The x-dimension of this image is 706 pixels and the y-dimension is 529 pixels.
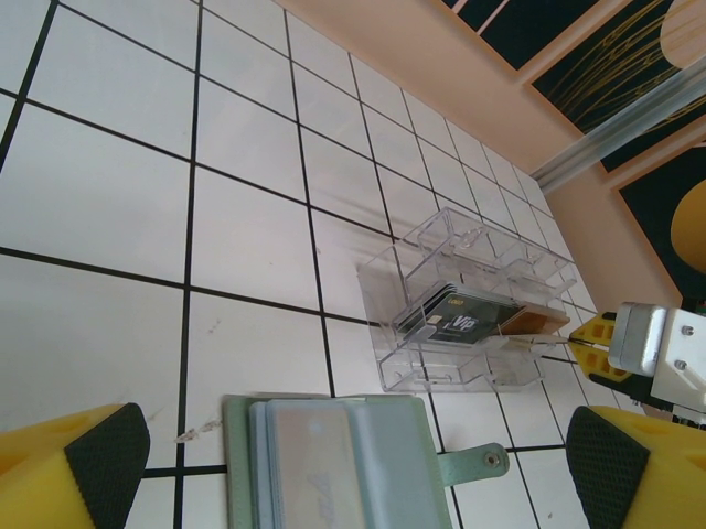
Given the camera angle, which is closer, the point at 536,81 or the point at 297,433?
the point at 297,433

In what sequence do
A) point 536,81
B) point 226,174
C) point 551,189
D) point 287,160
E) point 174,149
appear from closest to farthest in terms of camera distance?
point 174,149
point 226,174
point 287,160
point 536,81
point 551,189

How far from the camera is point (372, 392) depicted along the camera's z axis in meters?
0.310

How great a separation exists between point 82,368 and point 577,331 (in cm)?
34.8

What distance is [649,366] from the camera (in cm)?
24.3

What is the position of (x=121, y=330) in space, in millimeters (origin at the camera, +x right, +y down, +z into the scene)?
(-116, 32, 219)

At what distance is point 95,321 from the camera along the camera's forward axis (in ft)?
0.699

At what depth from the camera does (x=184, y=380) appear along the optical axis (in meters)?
0.228

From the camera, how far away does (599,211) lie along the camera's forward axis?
82.2cm

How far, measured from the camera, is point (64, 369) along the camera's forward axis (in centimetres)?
19.5

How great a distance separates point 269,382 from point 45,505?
19.7 centimetres

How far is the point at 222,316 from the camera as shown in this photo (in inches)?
10.28

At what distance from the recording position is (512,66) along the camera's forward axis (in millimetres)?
677

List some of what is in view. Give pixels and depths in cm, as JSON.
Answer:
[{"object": "pale credit card", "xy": [314, 463], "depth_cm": 24.1}]

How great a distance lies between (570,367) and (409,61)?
18.76 inches

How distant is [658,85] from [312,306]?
0.799m

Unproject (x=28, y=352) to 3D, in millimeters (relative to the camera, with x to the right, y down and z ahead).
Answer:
(-141, 37, 189)

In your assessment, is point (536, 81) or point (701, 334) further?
point (536, 81)
